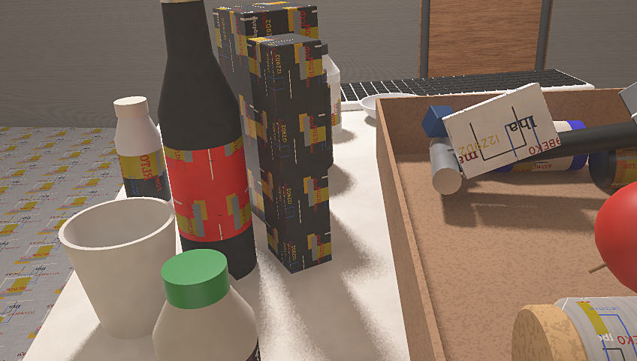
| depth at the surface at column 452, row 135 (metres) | 0.49 |
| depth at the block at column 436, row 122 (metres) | 0.55 |
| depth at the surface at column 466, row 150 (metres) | 0.49 |
